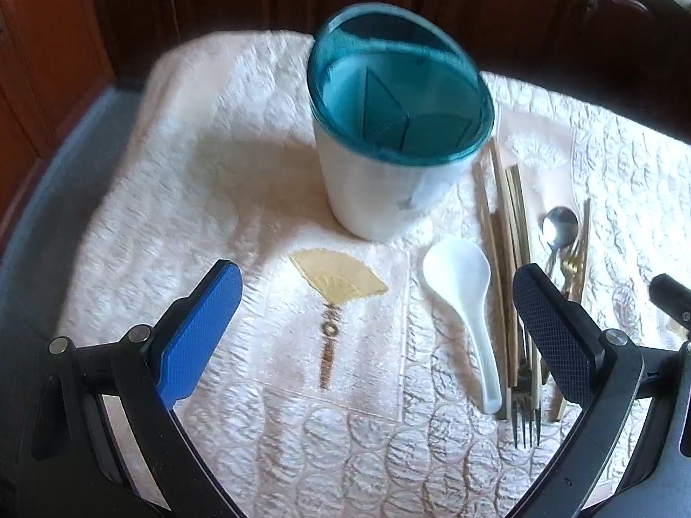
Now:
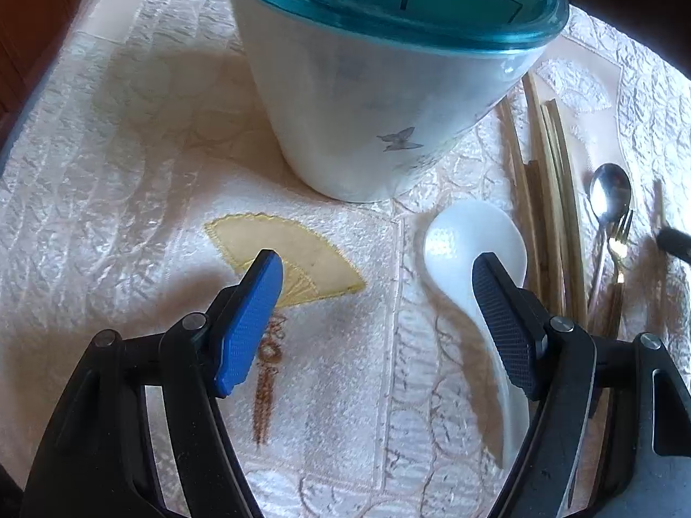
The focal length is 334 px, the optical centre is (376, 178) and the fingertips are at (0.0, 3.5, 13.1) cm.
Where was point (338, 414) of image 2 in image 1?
[373, 367]
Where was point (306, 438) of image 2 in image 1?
[353, 384]
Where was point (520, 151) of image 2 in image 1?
[488, 204]
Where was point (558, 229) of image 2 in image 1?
[515, 256]
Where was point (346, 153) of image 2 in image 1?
[375, 214]
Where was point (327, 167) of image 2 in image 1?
[364, 221]
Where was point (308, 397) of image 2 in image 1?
[354, 357]
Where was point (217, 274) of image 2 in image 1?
[298, 285]
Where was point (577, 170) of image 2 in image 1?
[533, 214]
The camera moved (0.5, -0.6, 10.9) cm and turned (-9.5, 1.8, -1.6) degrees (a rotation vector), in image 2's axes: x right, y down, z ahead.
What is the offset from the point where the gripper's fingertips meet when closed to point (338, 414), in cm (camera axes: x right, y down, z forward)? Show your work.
Same point in image 1: (373, 367)
Lens distortion: too large to triangulate
Estimated depth ~ 11.9 cm
Right of the camera ~ -1.7 cm
Down from the camera ~ 10.4 cm
Offset = (right, down, depth) - fingertips = (-1.7, 10.4, 11.9) - (0.0, 3.5, 13.1) = (-1.7, 6.9, -1.2) cm
If I closed now, would that point be between the fingertips? no
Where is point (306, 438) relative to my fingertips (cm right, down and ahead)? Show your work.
Same point in image 1: (353, 384)
Lens distortion: too large to triangulate
Estimated depth ~ 11.1 cm
Right of the camera ~ -3.1 cm
Down from the camera ~ 11.4 cm
Offset = (right, down, depth) - fingertips = (-3.1, 11.4, 11.1) - (0.0, 3.5, 13.1) = (-3.1, 7.9, -2.0) cm
If I closed now, would that point be between the fingertips? no
